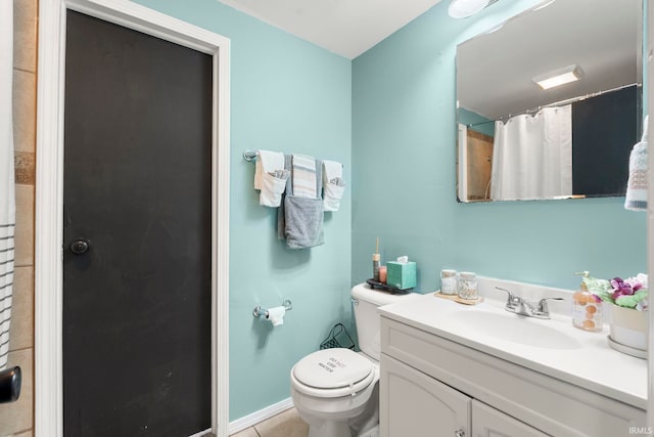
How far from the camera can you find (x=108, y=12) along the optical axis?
1.21 metres

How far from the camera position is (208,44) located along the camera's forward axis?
56.3 inches

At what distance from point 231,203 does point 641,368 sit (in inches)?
62.9

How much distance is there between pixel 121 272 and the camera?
4.20 ft

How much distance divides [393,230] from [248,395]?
1258 millimetres

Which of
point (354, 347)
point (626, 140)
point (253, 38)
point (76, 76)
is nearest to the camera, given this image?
point (626, 140)

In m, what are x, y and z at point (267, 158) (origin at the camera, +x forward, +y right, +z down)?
(1.52, -0.33, -0.33)

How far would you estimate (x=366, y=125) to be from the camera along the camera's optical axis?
6.23ft

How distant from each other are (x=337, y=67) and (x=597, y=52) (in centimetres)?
138

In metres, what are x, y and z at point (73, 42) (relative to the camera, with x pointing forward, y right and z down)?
(1.17, -1.07, -0.74)

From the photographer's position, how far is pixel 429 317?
104cm

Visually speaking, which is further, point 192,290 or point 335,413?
point 192,290

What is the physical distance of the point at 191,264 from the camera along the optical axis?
146 centimetres

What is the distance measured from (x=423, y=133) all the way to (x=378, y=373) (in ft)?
4.16

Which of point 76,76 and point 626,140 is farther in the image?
point 76,76

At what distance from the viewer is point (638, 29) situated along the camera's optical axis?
933mm

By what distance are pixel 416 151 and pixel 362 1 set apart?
32.9 inches

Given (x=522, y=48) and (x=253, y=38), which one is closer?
(x=522, y=48)

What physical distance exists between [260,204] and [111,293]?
0.80 meters

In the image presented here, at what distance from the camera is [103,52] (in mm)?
1232

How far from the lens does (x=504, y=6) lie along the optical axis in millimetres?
1248

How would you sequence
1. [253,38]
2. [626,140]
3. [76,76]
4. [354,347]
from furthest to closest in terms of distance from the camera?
1. [354,347]
2. [253,38]
3. [76,76]
4. [626,140]

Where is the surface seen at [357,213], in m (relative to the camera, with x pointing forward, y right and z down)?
(1.97, 0.21, -0.04)
